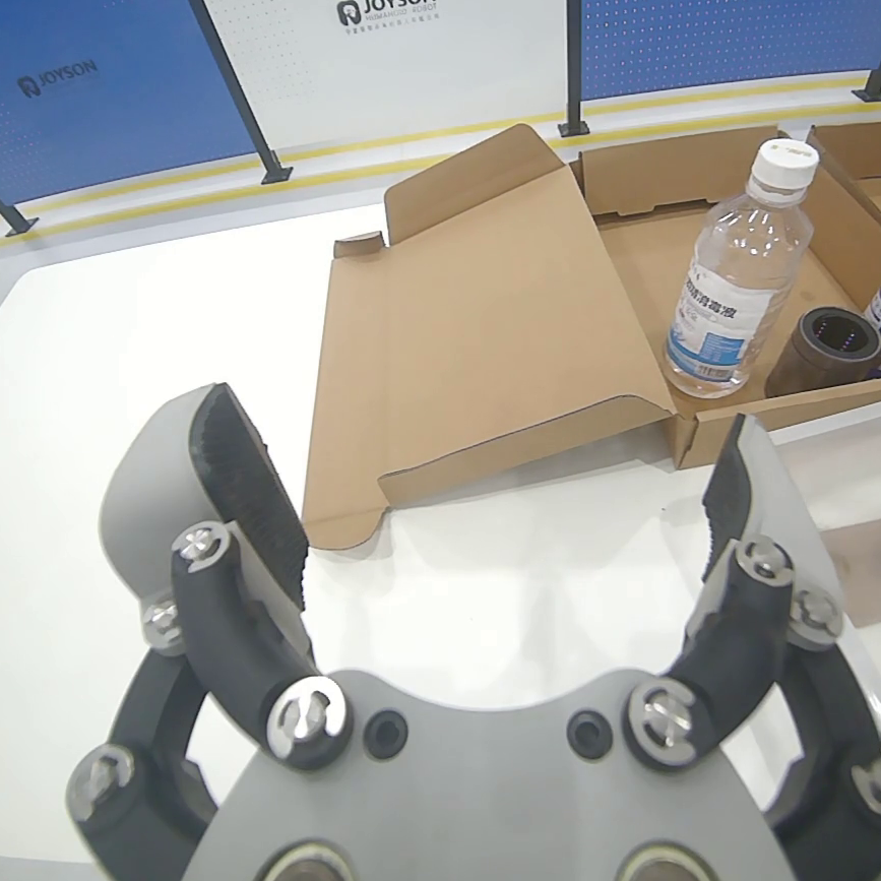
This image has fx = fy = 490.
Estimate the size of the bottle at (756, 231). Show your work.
Physical size: about 18.2 cm
Edge pixels: (691, 395), (793, 140)
Size in pixels = sqrt((793 - 691)^2 + (395 - 140)^2) = 275 px
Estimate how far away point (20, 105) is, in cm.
204.0
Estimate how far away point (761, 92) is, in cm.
222.8
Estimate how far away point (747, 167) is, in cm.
48.6
